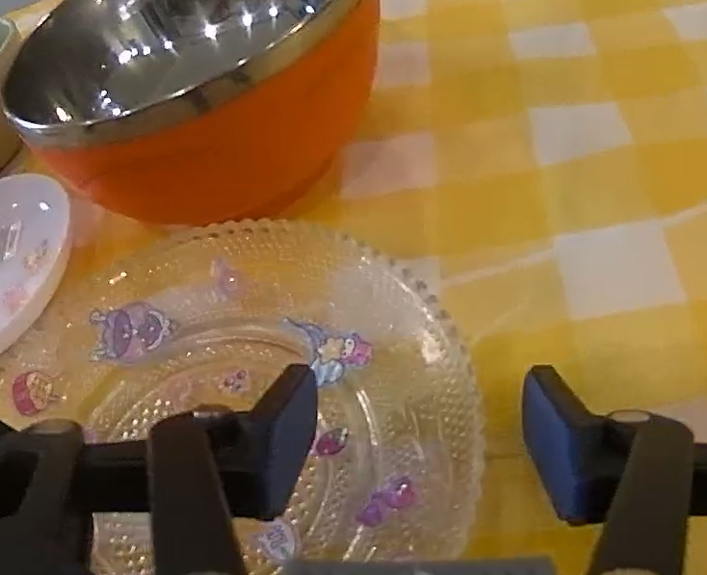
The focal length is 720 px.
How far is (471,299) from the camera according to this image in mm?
198

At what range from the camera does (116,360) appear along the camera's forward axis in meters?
0.220

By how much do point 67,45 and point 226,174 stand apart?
3.94 inches

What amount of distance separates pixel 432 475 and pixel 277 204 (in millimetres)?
106

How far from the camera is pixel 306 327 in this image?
0.206m

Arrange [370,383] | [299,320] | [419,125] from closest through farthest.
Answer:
[370,383]
[299,320]
[419,125]

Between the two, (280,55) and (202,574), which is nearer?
(202,574)

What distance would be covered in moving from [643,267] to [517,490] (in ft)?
0.238

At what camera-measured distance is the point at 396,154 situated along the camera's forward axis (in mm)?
247

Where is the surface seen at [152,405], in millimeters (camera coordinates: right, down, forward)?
(-59, 35, 204)

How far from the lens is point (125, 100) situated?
0.832 ft

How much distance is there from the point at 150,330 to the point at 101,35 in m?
0.115

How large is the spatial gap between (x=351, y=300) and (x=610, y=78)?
127mm

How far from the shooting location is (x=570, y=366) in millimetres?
176

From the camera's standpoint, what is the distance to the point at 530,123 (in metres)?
0.238

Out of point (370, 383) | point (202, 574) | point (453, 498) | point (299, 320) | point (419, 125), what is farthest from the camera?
point (419, 125)

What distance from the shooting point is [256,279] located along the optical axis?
0.222 metres

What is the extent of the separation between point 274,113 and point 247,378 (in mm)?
74

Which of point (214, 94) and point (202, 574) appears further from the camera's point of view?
point (214, 94)

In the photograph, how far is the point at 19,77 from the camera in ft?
0.727

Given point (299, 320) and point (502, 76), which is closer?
point (299, 320)

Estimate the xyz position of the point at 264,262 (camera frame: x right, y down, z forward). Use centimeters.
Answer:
(-2.8, -0.8, 22.5)

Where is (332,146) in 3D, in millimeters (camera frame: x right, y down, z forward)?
(-7, -43, 219)
